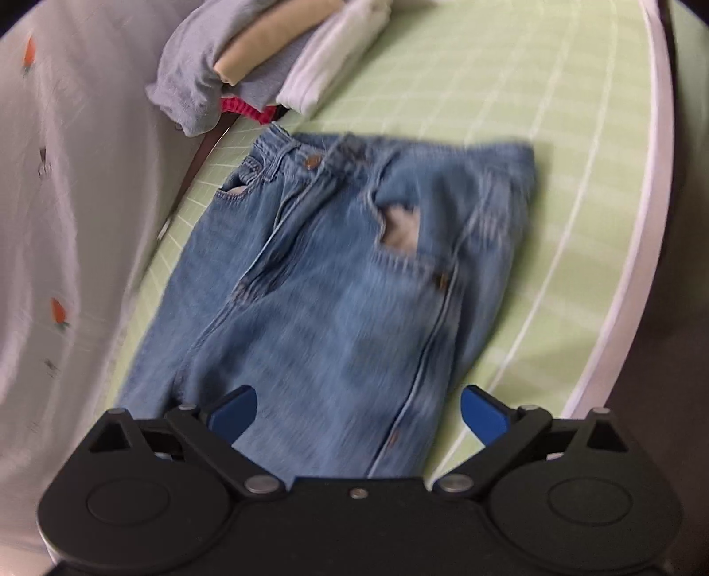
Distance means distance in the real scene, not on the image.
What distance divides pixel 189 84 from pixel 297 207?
0.889ft

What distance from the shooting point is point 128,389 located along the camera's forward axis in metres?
0.373

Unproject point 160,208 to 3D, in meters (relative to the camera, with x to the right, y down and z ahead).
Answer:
(-0.379, -0.188, 0.516)

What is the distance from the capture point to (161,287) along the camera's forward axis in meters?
0.462

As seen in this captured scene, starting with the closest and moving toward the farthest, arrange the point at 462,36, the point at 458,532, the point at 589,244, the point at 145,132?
1. the point at 458,532
2. the point at 589,244
3. the point at 462,36
4. the point at 145,132

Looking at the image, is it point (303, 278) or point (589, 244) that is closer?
point (589, 244)

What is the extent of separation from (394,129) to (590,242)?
199mm

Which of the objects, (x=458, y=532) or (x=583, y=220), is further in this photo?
(x=583, y=220)

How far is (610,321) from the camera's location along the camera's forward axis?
0.426 ft

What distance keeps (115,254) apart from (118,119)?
24.9cm

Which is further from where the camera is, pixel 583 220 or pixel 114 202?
pixel 114 202

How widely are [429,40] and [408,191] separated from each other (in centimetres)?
27.8

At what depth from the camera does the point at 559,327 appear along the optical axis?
0.477ft

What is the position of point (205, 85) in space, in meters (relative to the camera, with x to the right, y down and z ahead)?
(-0.192, -0.273, 0.301)

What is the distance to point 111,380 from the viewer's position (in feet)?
1.683

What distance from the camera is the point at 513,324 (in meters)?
0.160

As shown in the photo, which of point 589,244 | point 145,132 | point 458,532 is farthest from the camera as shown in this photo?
point 145,132

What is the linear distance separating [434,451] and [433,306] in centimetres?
7.7

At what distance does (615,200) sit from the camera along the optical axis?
0.142 meters

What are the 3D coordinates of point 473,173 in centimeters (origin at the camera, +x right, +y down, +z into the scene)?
(6.3, -7.7, 16.9)

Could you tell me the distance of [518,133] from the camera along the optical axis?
0.193m

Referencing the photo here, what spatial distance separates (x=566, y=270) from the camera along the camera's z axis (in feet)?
0.495

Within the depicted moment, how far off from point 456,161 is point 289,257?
5.77 inches
